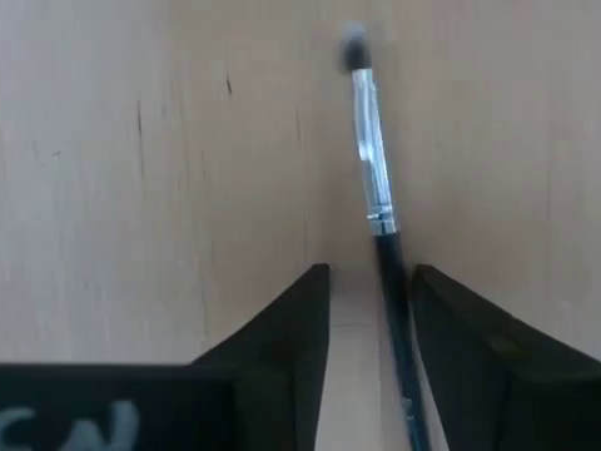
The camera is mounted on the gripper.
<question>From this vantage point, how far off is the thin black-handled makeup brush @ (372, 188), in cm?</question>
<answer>10.0 cm</answer>
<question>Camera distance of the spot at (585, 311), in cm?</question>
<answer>10.2 cm</answer>
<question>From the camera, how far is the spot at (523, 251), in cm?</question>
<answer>10.0 cm</answer>
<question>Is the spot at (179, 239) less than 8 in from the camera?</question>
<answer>yes</answer>
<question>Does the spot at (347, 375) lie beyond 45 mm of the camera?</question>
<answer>yes</answer>
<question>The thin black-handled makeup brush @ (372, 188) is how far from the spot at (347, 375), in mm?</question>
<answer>50 mm</answer>
